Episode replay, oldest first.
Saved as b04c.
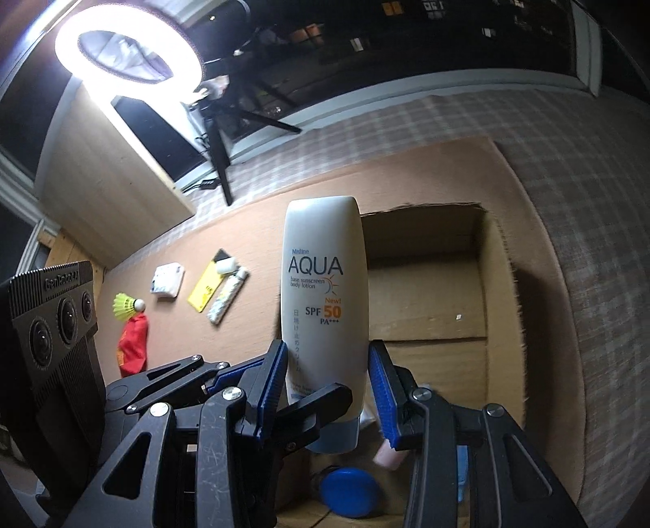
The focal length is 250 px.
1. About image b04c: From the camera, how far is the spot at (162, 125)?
402 mm.
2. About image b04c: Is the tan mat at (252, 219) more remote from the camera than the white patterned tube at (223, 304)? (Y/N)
Y.
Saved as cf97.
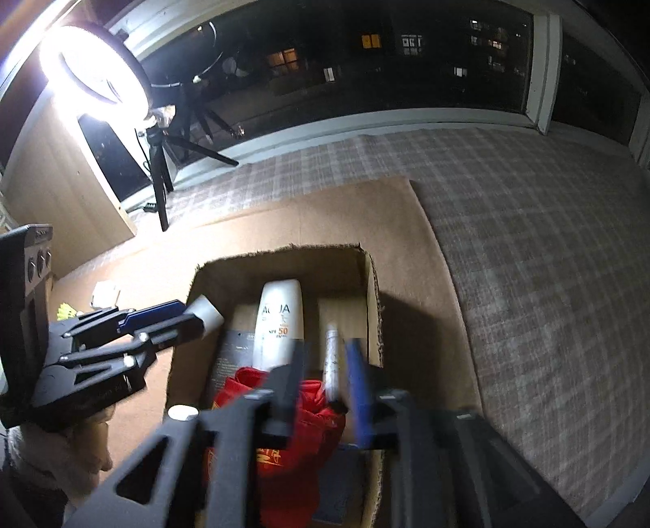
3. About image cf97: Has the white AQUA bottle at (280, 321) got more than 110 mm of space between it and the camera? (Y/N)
Y.
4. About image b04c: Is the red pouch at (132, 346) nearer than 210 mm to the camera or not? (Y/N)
N.
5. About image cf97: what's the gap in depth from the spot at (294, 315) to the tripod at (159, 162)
127 mm.
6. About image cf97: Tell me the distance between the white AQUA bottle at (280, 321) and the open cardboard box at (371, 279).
90 mm.
